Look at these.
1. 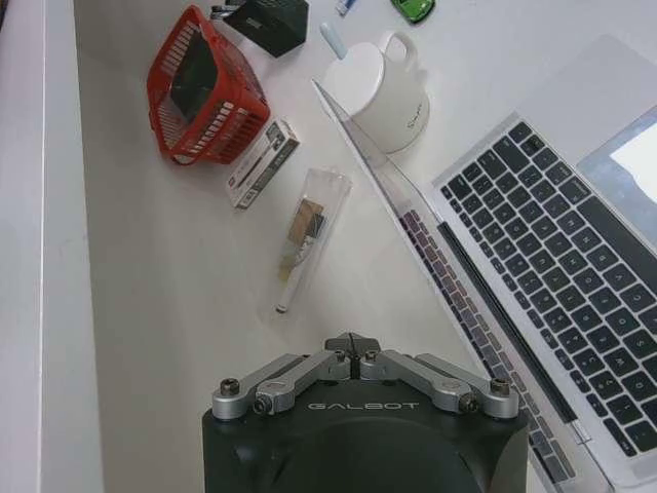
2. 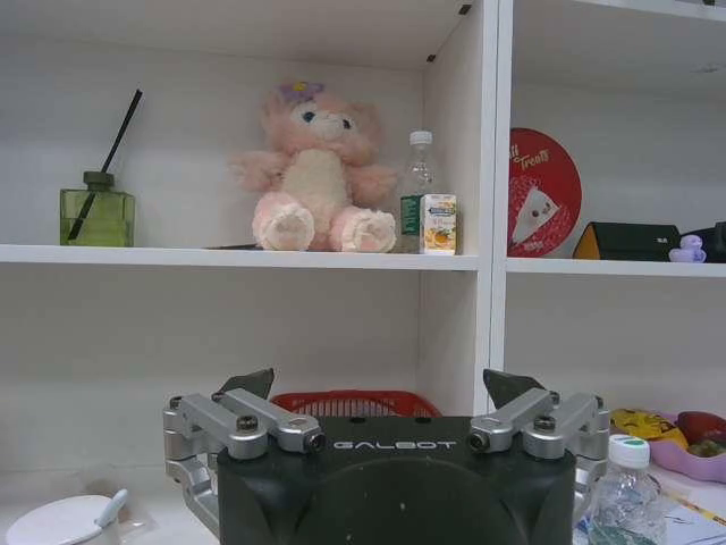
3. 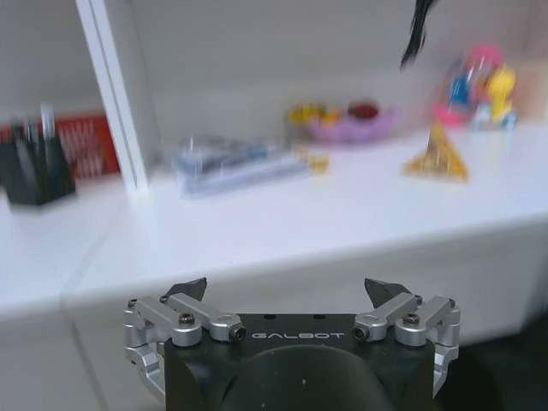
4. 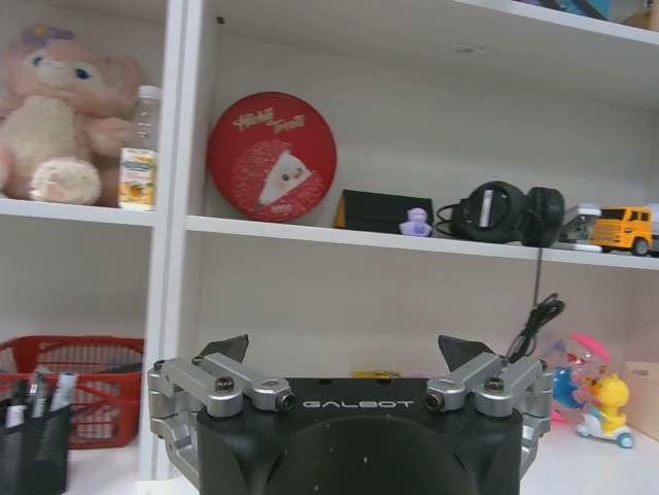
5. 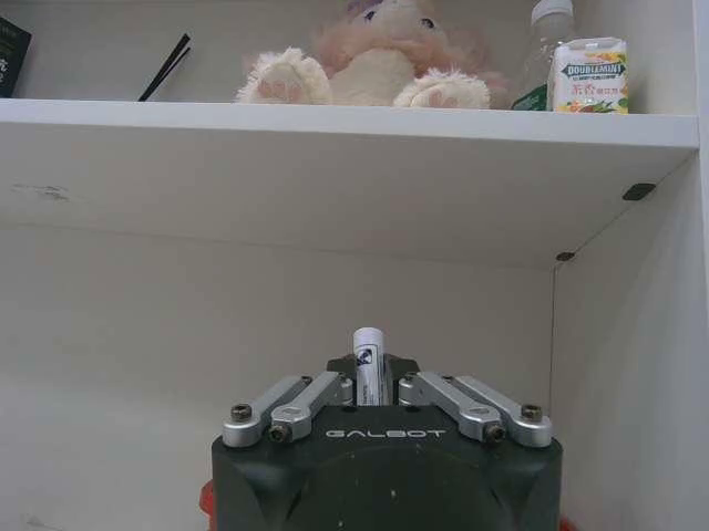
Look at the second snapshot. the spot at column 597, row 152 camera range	82.2 centimetres
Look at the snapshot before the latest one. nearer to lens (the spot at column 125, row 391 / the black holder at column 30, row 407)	the black holder at column 30, row 407
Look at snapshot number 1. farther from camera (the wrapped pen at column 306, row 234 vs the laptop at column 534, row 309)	the wrapped pen
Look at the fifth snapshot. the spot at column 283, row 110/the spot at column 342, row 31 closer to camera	the spot at column 283, row 110
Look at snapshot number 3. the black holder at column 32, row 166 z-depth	47.4 centimetres
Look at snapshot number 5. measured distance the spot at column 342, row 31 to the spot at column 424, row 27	8.3 centimetres
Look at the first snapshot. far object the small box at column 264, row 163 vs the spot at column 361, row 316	the small box at column 264, row 163
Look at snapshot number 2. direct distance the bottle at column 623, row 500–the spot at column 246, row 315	55.4 centimetres
